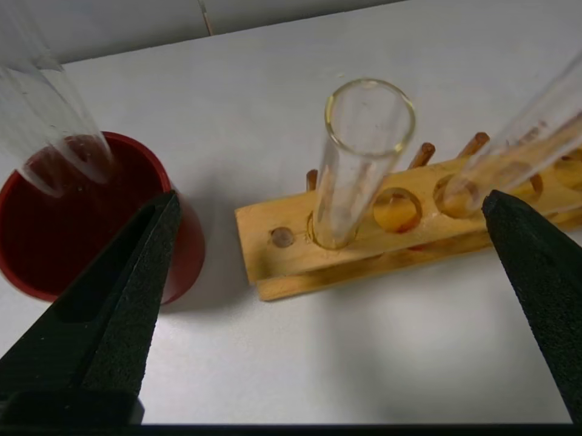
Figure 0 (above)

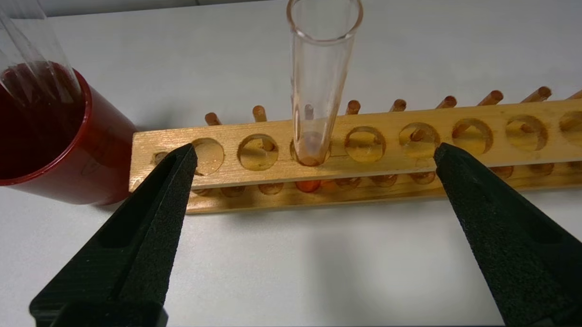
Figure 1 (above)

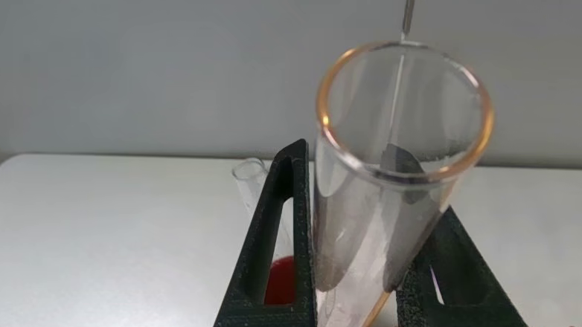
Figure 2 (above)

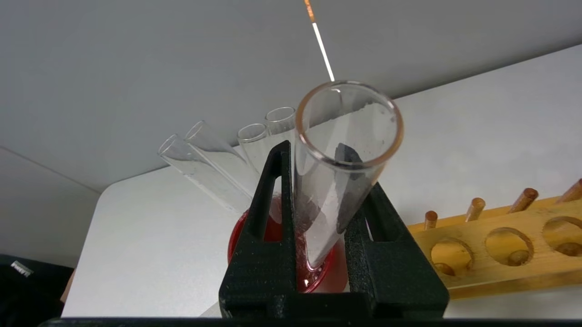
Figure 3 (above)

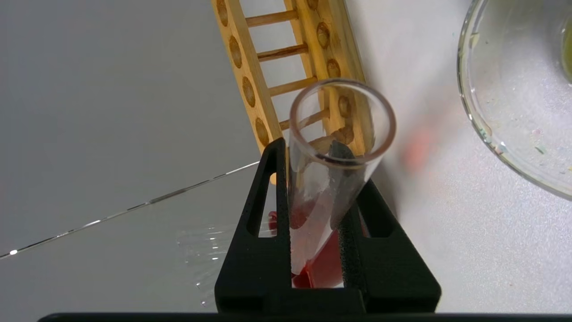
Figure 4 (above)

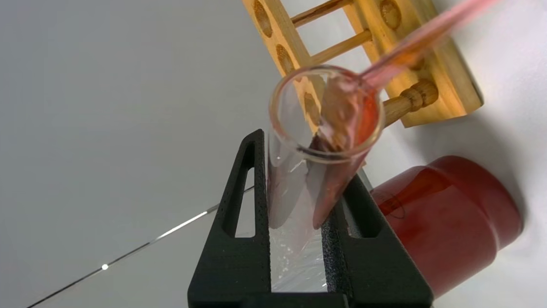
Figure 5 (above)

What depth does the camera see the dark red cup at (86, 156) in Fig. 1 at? 18.5 centimetres
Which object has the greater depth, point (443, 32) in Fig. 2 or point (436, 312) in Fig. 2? point (443, 32) in Fig. 2
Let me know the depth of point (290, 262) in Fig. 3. 7.6 centimetres
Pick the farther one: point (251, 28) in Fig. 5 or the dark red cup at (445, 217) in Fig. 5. point (251, 28) in Fig. 5
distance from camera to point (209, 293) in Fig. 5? 6.8 centimetres
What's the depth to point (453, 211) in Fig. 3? 26.3 centimetres
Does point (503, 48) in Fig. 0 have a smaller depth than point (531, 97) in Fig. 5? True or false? false
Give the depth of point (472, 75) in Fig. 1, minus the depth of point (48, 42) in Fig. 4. -5.4 centimetres
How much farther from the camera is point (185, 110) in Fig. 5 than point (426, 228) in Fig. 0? 20.5 centimetres
